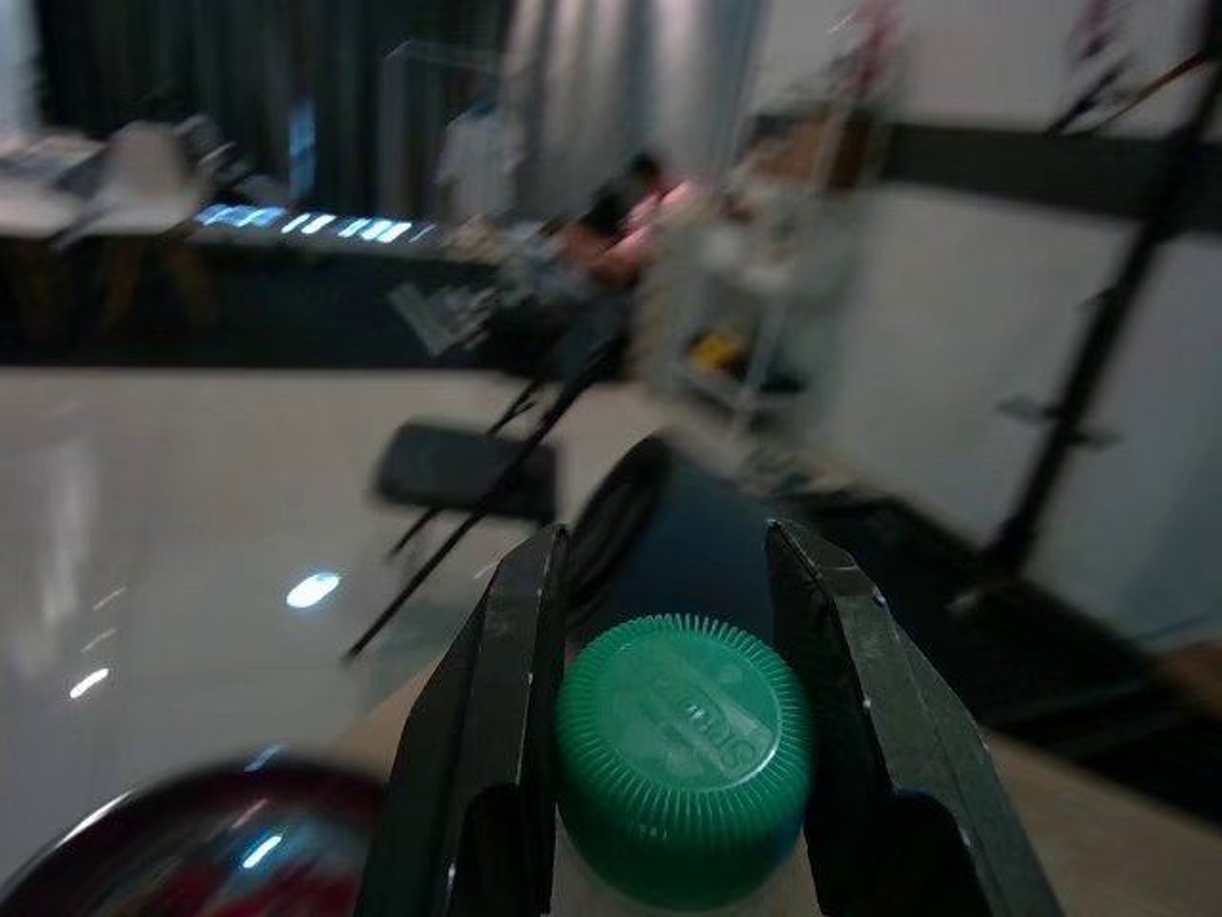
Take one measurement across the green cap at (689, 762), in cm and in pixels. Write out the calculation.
Physical span ≈ 2.5 cm
Opposite edges: (560, 762), (812, 762)
Apparent span = 812 − 560 = 252 px
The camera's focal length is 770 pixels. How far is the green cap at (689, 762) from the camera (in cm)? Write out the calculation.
Distance from the camera = focal length × physical span / apparent span = 770 × 2.5 / 252 = 7.6 cm
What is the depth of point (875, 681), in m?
0.072
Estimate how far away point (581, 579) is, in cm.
43.6
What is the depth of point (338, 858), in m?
0.326
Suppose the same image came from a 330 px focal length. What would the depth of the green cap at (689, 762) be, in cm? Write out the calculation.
Distance from the camera = focal length × physical span / apparent span = 330 × 2.5 / 252 = 3.3 cm
